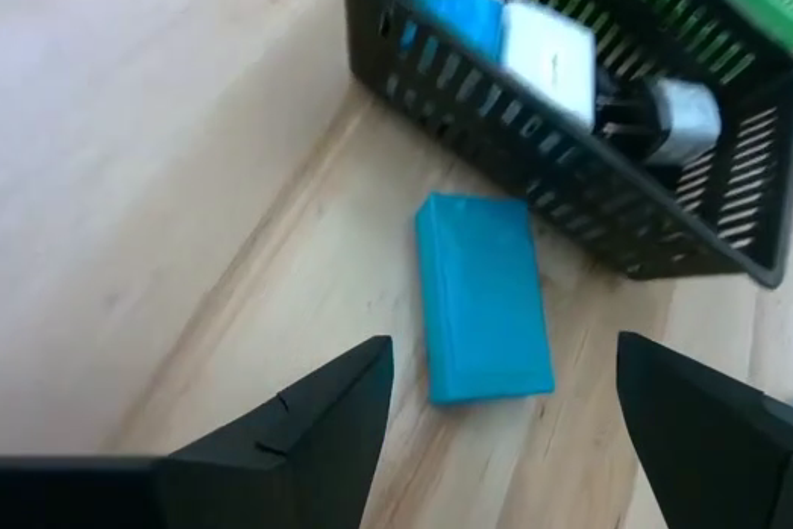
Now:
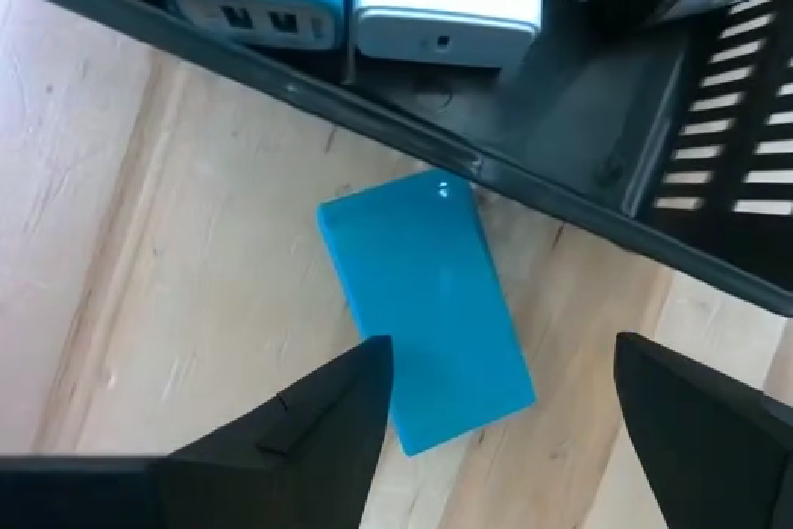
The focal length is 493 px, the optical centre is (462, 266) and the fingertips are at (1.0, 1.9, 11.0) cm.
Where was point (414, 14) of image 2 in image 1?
[531, 83]
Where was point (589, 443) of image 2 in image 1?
[623, 437]
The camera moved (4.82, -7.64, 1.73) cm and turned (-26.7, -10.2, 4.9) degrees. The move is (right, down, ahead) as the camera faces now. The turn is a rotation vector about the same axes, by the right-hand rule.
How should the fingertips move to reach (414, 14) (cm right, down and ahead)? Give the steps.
In image 1: (531, 83)
Lens distortion: small
With the camera's turn undone = (531, 83) rotated by (26.7, 10.2, -4.9) degrees = (636, -300)
Disparity in y = -300 - 14 = -314 px
Pixels from centre = -300 - 266 = -566 px
Depth = (focal length * move down - pixels from centre * move ahead) / disparity = (493 * (-7.64) - (-566) * 1.73) / (-314) = (-3766.52 - (-979.18)) / (-314) = -2787.34 / (-314) = 8.9 cm
Right of the camera = (x - centre x) * depth / focal length = (414 - 462) * 8.9 / 493 = -0.9 cm
Down from the camera = (y - centre y) * depth / focal length = (14 - 266) * 8.9 / 493 = -4.5 cm
Offset = (right, down, depth) - fingertips = (-0.9, -4.5, 8.9) - (1.0, 1.9, 11.0) = (-1.9, -6.4, -2.1) cm
Between the fingers? no
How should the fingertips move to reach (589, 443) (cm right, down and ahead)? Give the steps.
In image 1: (623, 437)
Lens distortion: small
With the camera's turn undone = (623, 437) rotated by (26.7, 10.2, -4.9) degrees = (724, 185)
Disparity in y = 185 - 443 = -258 px
Pixels from centre = 185 - 266 = -81 px
Depth = (focal length * move down - pixels from centre * move ahead) / disparity = (493 * (-7.64) - (-81) * 1.73) / (-258) = (-3766.52 - (-140.13)) / (-258) = -3626.39 / (-258) = 14.1 cm
Right of the camera = (x - centre x) * depth / focal length = (589 - 462) * 14.1 / 493 = 3.6 cm
Down from the camera = (y - centre y) * depth / focal length = (443 - 266) * 14.1 / 493 = 5.1 cm
Offset = (right, down, depth) - fingertips = (3.6, 5.1, 14.1) - (1.0, 1.9, 11.0) = (2.6, 3.2, 3.1) cm
Between the fingers? no
